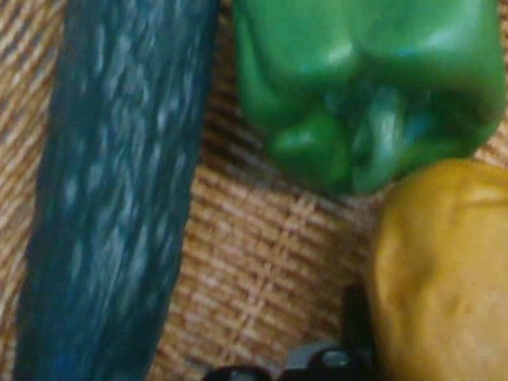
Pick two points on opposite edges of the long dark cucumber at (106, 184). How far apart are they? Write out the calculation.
True size ≈ 3.5 cm
Edges: (39, 172), (190, 199)
Size in the image = √((190 − 39)² + (199 − 172)²) = 153 px
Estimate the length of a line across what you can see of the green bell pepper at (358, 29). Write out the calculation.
True size ≈ 6.0 cm
Edges: (236, 38), (498, 20)
Size in the image = √((498 − 236)² + (38 − 20)²) = 263 px
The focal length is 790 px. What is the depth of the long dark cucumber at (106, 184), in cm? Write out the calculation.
Distance = focal length × true size / size in the image = 790 × 3.5 / 153 = 18.1 cm
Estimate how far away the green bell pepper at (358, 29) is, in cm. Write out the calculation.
Distance = focal length × true size / size in the image = 790 × 6.0 / 263 = 18.0 cm
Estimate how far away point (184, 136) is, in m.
0.189
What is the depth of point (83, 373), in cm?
17.5
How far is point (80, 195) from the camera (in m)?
0.178
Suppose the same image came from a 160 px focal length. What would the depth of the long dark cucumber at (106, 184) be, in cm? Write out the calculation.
Distance = focal length × true size / size in the image = 160 × 3.5 / 153 = 3.7 cm
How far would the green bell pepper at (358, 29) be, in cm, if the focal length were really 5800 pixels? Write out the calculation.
Distance = focal length × true size / size in the image = 5800 × 6.0 / 263 = 132.3 cm
